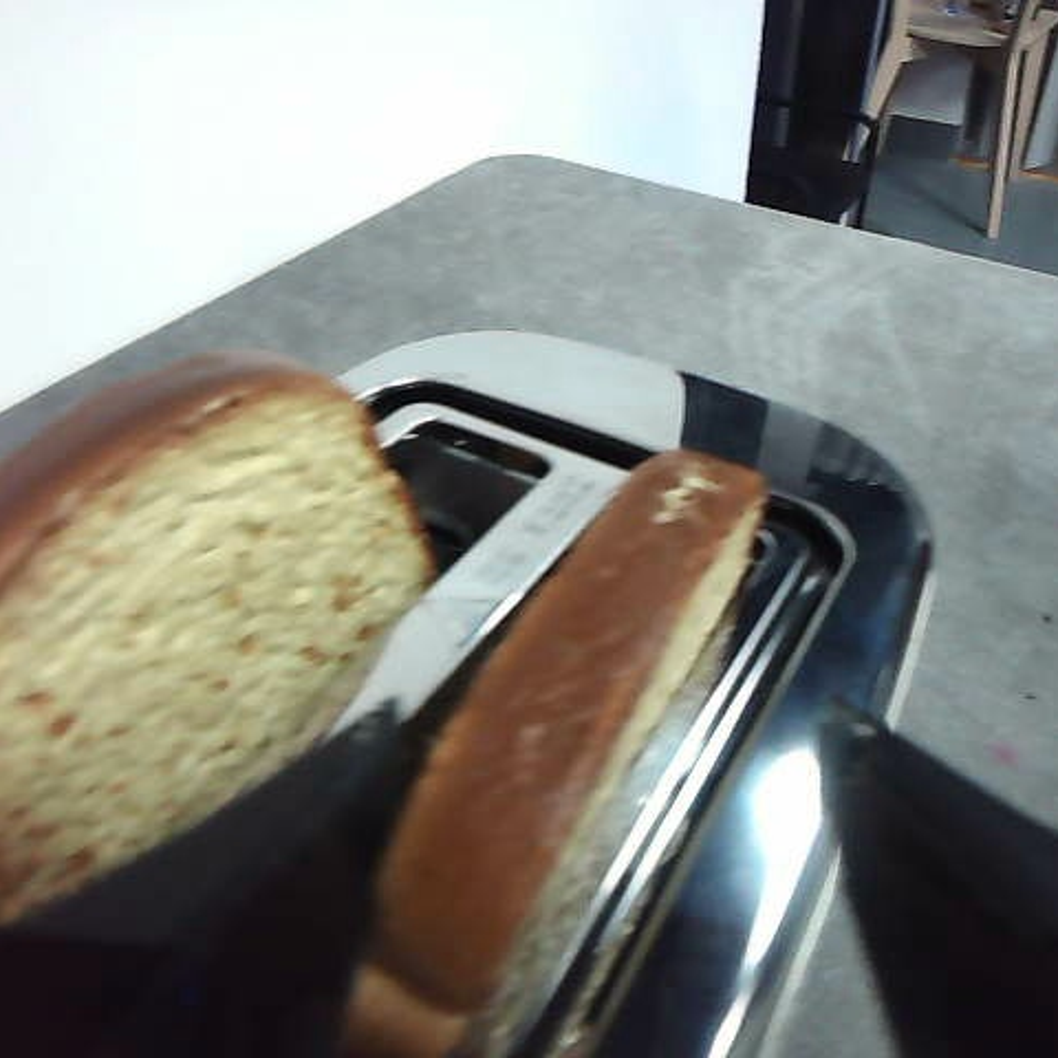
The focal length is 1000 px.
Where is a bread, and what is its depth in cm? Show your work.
Pixel: (574, 688)
Endpoints: (460, 701), (608, 788)
Apparent span = √((608 − 460)² + (788 − 701)²) = 172 px
Real span ≈ 2.0 cm
Depth = focal length × real span ÷ apparent span = 1000 × 2.0 ÷ 172 = 11.6 cm
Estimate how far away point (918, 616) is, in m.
0.210
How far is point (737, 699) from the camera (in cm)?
17.6
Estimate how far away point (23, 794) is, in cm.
14.7
